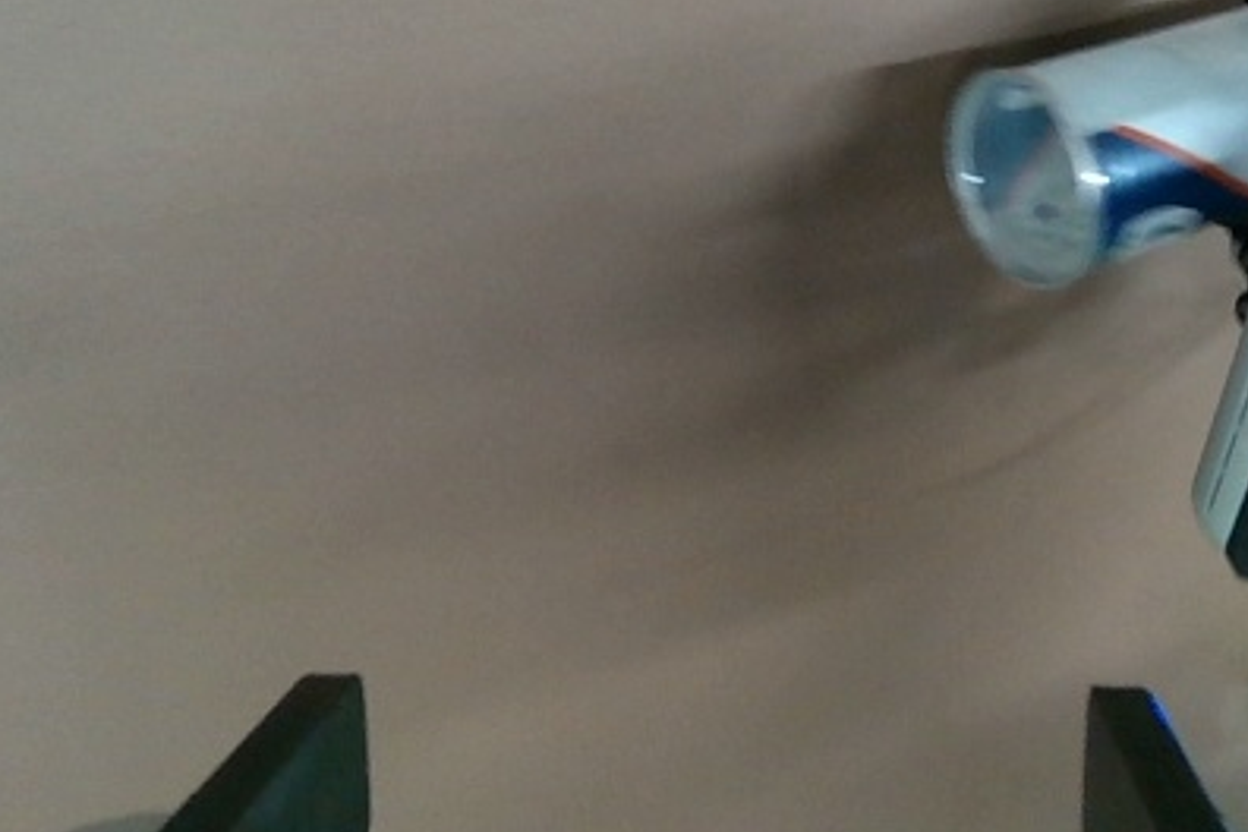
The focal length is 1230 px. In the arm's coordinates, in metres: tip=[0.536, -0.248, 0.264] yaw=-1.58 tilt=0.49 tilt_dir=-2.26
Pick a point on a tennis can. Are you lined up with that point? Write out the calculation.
Tennis can: at (1142, 137)
Going straight down, the gripper lands at: (447, 200)
Gap right in the picture ≈ 0.203 m
Gap up in the picture ≈ 0.017 m
Picture right, in the arm's axes = (cos(yaw), sin(yaw)) = (cos(-1.58), sin(-1.58)) = (-0.009, -1.000)
Picture up, in the arm's axes = (-sin(yaw), cos(yaw)) = (1.000, -0.009)
Move = gap right × picture right + gap up × picture up = 0.203 × (-0.009, -1.000) + 0.017 × (1.000, -0.009) = (0.015, -0.203) m
New position = tip + move = (0.536, -0.248) + (0.015, -0.203) = (0.551, -0.451) m
Length of the move = √(0.015² + (-0.203)²) = 0.204 m
Lined up (within 0.02 m)? 0.204 ≥ 0.02, so no
